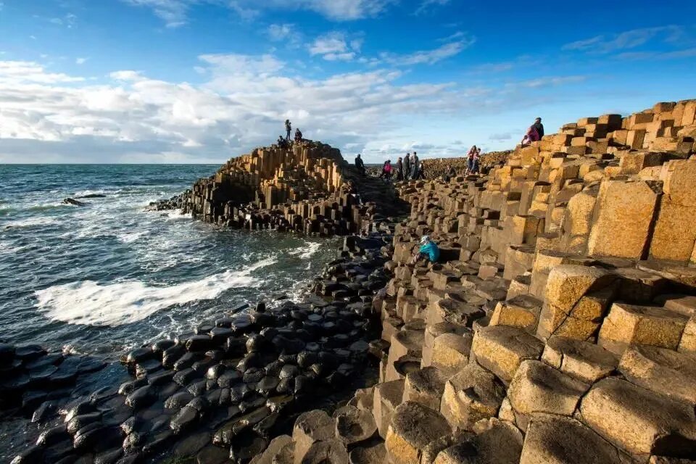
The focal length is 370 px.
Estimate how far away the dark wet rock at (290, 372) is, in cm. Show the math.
Opposite edges: (279, 372), (298, 372)
Real size ≈ 37.2 cm
Size in the image = 298 − 279 = 19 px
Distance = focal length × real size / size in the image = 370 × 37.2 / 19 = 724.4 cm
